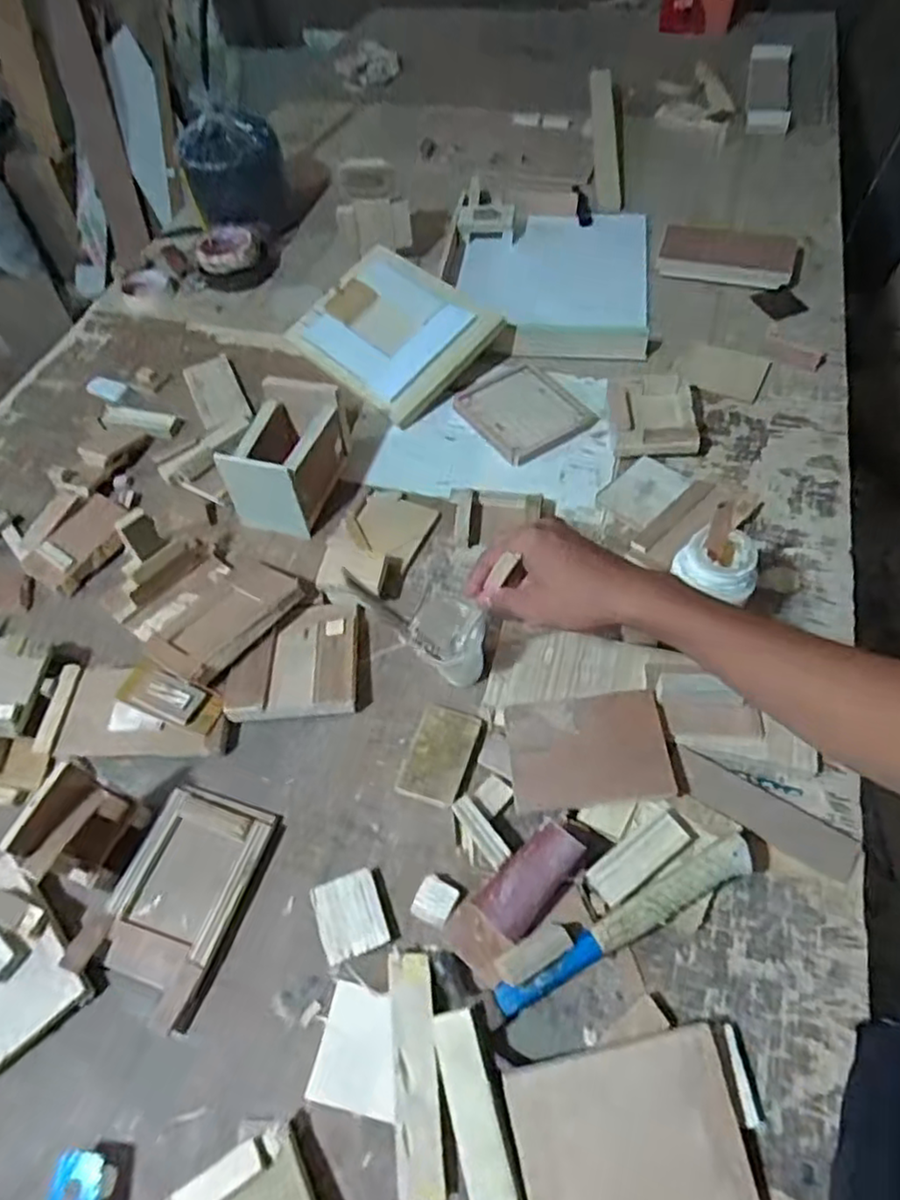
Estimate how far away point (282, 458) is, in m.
0.79
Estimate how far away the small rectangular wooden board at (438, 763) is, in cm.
66.9
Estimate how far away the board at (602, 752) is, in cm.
63.9
